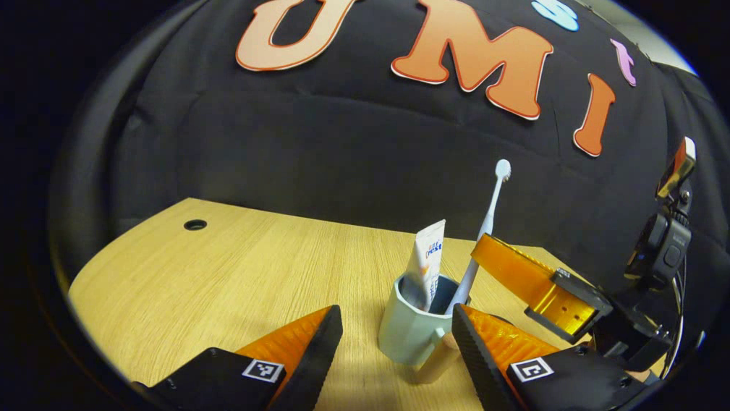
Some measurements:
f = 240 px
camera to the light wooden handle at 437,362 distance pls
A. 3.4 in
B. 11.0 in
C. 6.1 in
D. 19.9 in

C

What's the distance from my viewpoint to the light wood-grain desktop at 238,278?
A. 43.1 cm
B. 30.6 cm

B

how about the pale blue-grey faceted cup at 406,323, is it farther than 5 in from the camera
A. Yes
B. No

A

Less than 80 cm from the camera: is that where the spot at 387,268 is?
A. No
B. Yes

B

